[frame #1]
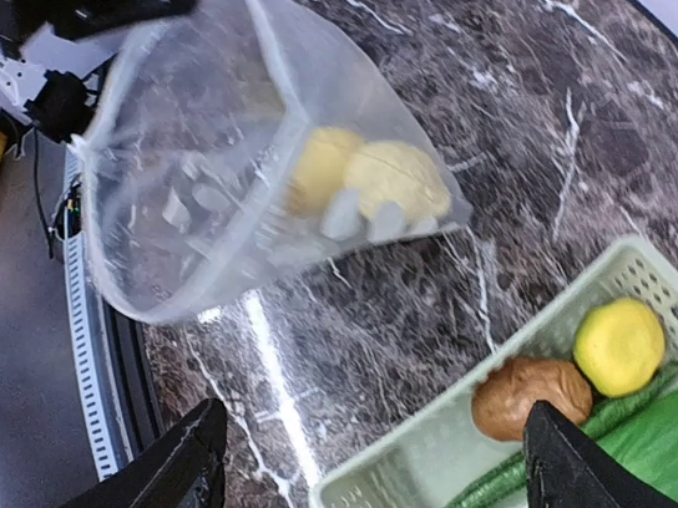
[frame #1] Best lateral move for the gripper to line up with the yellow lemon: right.
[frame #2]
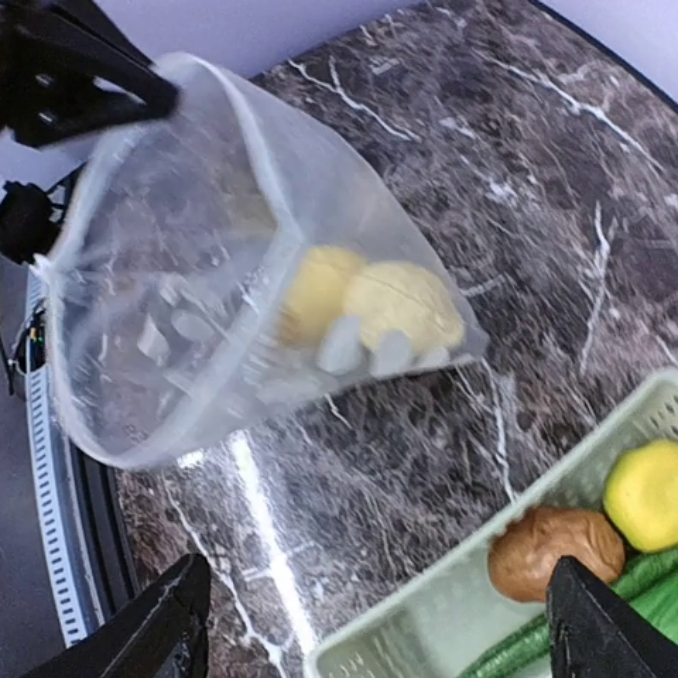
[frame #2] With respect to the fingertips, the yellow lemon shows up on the right side of the frame.
